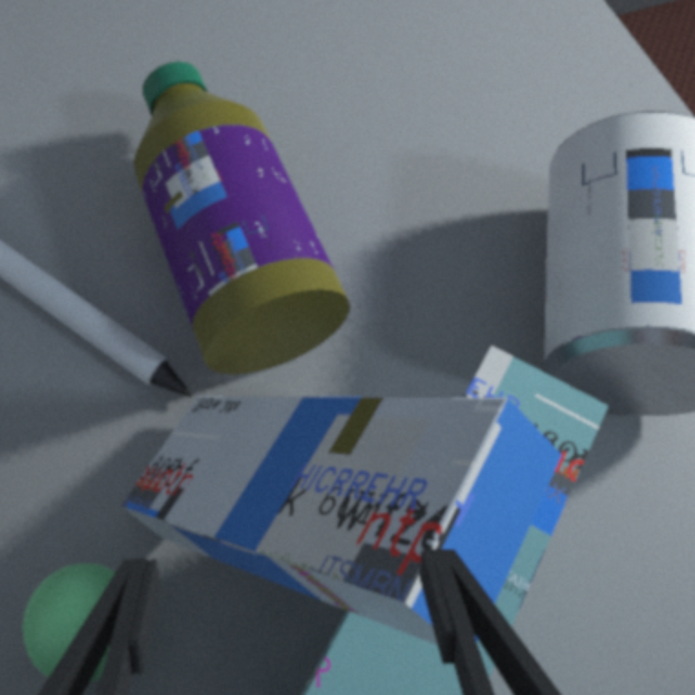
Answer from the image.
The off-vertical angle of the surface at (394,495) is 37°.
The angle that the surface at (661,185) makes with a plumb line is 81°.
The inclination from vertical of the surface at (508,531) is 53°.
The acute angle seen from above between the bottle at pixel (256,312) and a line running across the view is 67°.
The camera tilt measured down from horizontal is 64°.
